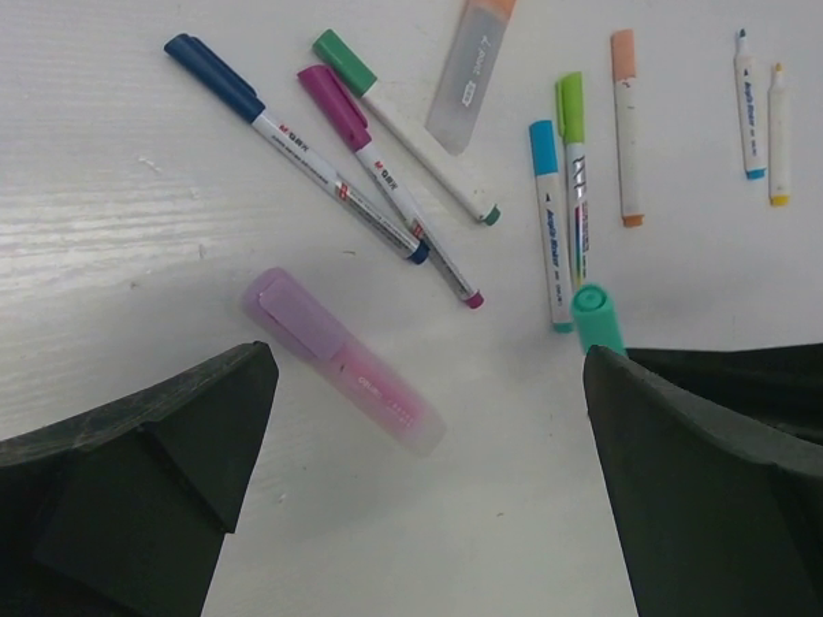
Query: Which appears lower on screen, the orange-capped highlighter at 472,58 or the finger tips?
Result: the finger tips
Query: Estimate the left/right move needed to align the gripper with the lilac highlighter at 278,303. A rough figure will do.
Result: left: 7 centimeters
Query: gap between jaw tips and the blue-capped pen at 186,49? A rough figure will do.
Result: 16 centimeters
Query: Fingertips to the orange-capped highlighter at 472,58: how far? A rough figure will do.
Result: 18 centimeters
